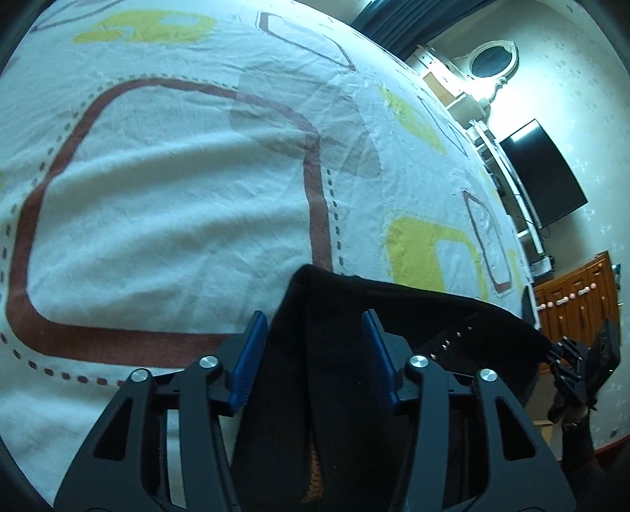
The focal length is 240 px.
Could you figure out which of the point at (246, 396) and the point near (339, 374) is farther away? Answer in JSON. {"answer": "point near (339, 374)"}
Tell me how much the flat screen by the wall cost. The photo can't show what the screen cost.
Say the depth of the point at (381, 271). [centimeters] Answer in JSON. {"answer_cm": 18.2}
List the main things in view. Bed with patterned cover, black cloth, gripper fingers, flat screen, oval mirror, dark curtain, wooden cabinet, another gripper device
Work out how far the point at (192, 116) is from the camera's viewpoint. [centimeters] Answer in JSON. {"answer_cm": 14.1}
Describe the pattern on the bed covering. Brown, yellow-green and grey rounded shapes with dotted outlines on white
